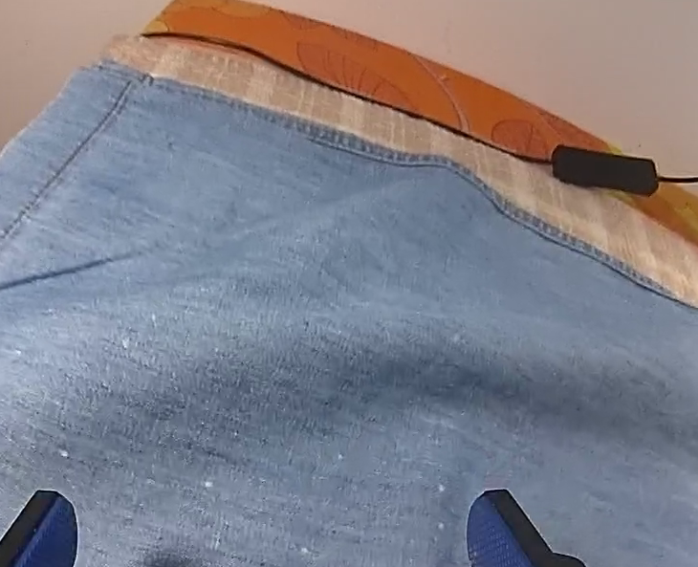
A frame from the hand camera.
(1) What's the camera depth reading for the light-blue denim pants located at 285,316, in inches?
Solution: 6.6 in
